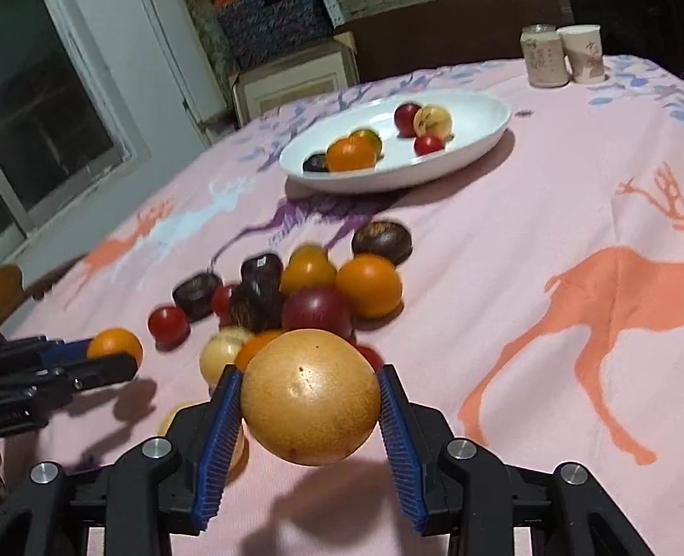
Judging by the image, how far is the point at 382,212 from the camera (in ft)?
1.06

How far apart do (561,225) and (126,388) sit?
32.6 cm

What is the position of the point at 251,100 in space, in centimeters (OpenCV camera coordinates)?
(-40.3, -81.7, 162.6)

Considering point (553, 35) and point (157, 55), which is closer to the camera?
point (553, 35)

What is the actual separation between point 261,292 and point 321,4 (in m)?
1.63

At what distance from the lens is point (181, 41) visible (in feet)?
4.69

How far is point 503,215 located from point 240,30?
1.84 m

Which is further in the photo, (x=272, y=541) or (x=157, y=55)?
(x=157, y=55)

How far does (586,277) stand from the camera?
0.19 metres

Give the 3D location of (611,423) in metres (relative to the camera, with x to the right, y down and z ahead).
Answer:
(0.115, 0.060, 0.127)

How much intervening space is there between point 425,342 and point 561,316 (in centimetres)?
7.4

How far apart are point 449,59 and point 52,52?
1.57 metres

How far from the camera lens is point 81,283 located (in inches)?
16.34

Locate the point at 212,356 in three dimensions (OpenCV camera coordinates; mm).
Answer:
(-71, 43, 204)

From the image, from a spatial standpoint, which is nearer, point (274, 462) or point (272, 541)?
point (272, 541)

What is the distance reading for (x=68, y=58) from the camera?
1.10 metres

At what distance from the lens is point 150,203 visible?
56.6 cm

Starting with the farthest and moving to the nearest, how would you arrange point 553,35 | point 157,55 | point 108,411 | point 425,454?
point 157,55, point 553,35, point 108,411, point 425,454

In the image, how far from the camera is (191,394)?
22.2 cm

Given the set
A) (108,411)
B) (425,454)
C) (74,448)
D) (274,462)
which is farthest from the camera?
(108,411)

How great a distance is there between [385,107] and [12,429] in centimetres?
52.2

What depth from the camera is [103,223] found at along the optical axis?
1.28m

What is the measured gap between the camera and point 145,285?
358 mm
